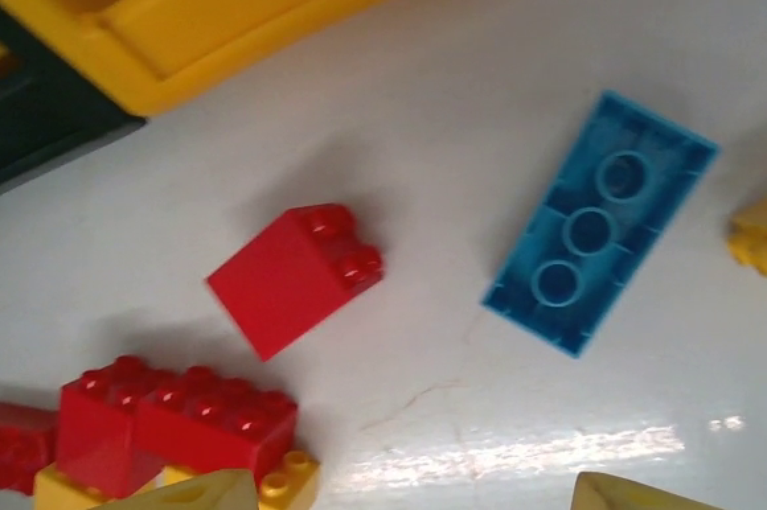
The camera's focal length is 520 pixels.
i'm wondering: would 2 inches forward take the fingertips past the long blue brick at 598,223?
1. No
2. Yes
1
Work out the camera-relative left/right, up/down and forward/back move that takes the red brick at 294,275 to the spot where the long blue brick at 598,223 is.
1. right: 3.3 inches, then up: 0.5 inches, then back: 0.5 inches
2. left: 3.3 inches, then up: 0.5 inches, then back: 0.5 inches
1
